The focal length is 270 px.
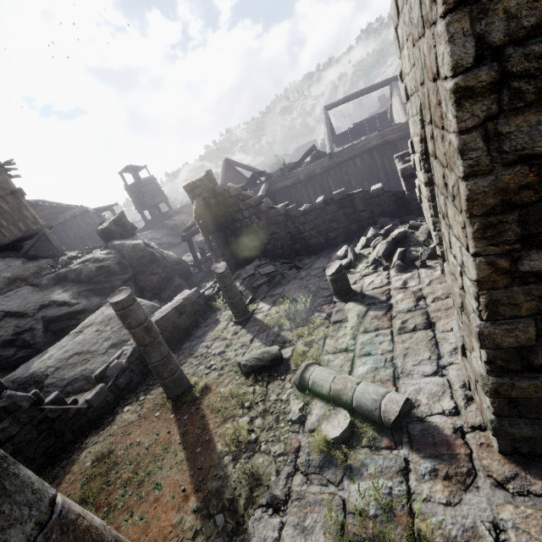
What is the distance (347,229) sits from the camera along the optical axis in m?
12.7

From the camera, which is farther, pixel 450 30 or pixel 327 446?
pixel 327 446

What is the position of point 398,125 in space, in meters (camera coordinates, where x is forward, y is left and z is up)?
(15.49, -7.29, 8.30)

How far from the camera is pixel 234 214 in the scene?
46.2 feet

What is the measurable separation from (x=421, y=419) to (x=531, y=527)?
149 cm

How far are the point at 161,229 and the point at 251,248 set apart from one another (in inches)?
1015

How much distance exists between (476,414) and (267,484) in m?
3.33

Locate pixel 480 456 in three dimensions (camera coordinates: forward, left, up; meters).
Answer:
(3.52, -2.72, -2.41)

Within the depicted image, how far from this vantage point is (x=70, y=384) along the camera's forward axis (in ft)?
30.6

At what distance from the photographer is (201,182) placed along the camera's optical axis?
44.6 feet

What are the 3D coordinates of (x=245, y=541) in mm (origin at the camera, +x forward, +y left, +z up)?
(3730, 356, -3725)

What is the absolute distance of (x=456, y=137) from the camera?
2.04 meters

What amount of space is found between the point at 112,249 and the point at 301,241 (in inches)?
492

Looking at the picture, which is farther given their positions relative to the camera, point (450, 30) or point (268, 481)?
point (268, 481)

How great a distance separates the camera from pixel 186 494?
14.9 ft

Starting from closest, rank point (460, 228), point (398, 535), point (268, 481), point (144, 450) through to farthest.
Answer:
point (460, 228)
point (398, 535)
point (268, 481)
point (144, 450)

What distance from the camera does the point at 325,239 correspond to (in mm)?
13242

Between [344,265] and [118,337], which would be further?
[118,337]

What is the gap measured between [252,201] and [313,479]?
1153cm

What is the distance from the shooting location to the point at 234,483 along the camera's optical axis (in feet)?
14.6

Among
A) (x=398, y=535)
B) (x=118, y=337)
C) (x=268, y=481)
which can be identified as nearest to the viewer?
(x=398, y=535)

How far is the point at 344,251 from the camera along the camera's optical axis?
1069cm

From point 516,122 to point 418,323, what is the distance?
4935 millimetres
